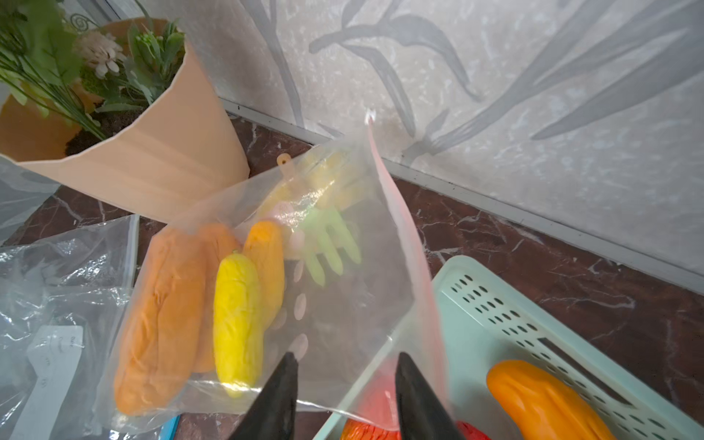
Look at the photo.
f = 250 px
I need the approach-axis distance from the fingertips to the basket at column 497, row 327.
Around 12.2 cm
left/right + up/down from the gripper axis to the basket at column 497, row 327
15.8 cm right, 11.8 cm down
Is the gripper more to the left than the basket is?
Yes
